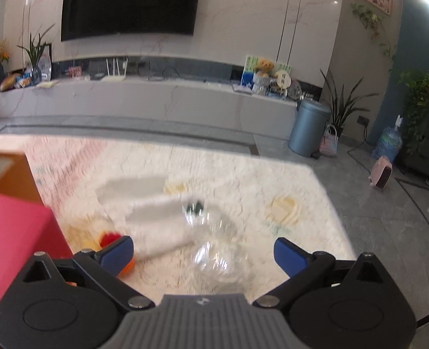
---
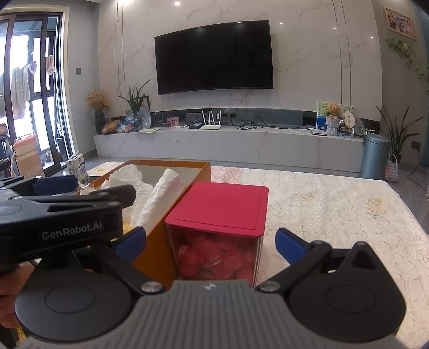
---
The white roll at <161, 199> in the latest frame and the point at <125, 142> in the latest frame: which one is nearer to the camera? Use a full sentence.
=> Looking at the white roll at <161, 199> in the latest frame and the point at <125, 142> in the latest frame, the camera sits closer to the white roll at <161, 199> in the latest frame.
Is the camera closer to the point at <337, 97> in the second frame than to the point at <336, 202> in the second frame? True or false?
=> False
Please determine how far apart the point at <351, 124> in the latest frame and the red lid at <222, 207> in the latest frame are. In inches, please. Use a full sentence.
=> Between the point at <351, 124> in the latest frame and the red lid at <222, 207> in the latest frame, the distance is 76 in.
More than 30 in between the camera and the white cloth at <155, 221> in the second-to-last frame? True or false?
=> False
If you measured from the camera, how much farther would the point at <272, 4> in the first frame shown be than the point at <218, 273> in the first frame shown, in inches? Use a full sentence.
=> Compared with the point at <218, 273> in the first frame shown, the point at <272, 4> in the first frame shown is farther from the lens by 44 in.
